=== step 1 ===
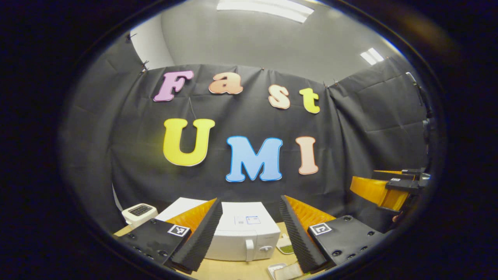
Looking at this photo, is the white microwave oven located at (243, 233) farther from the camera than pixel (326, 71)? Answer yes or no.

no

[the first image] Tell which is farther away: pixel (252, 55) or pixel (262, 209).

pixel (252, 55)

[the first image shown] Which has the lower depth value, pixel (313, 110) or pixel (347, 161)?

pixel (347, 161)

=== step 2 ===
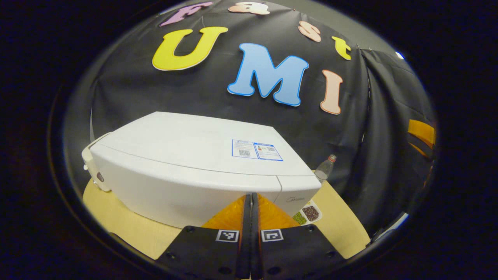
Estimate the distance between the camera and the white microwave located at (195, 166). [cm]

around 14.3 centimetres

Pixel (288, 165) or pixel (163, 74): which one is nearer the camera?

pixel (288, 165)

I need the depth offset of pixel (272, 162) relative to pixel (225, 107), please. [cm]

around -31.3 centimetres

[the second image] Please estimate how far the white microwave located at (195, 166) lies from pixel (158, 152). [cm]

around 6.8 centimetres

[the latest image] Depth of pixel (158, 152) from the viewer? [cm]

around 14.6 centimetres

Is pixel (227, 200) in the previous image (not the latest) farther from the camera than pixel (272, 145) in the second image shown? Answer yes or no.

yes

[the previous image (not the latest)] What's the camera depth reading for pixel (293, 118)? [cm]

around 88.7 centimetres

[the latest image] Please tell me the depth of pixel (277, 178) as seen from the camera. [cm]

around 15.7 centimetres

